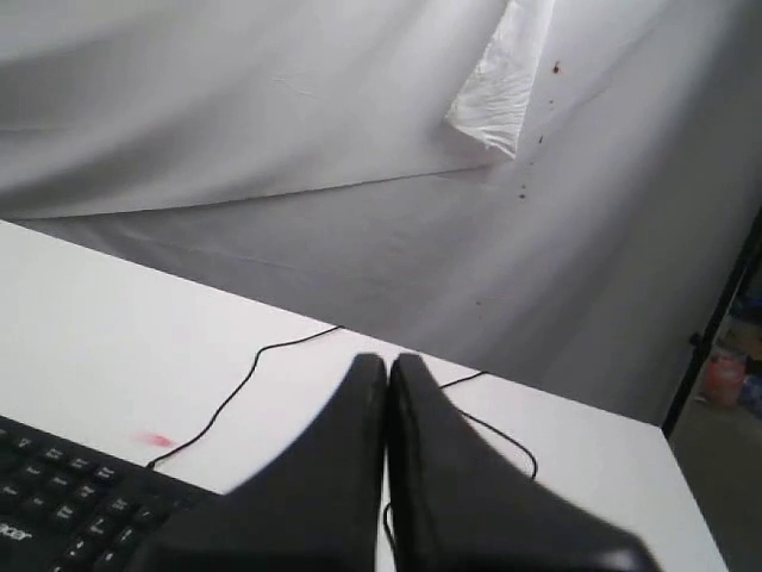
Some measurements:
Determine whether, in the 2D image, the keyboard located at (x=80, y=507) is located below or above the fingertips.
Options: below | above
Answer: below
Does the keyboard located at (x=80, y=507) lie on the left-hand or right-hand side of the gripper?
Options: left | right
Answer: left
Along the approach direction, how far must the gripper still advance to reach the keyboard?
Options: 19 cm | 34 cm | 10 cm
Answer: 19 cm
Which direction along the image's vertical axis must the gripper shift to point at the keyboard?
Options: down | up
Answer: down
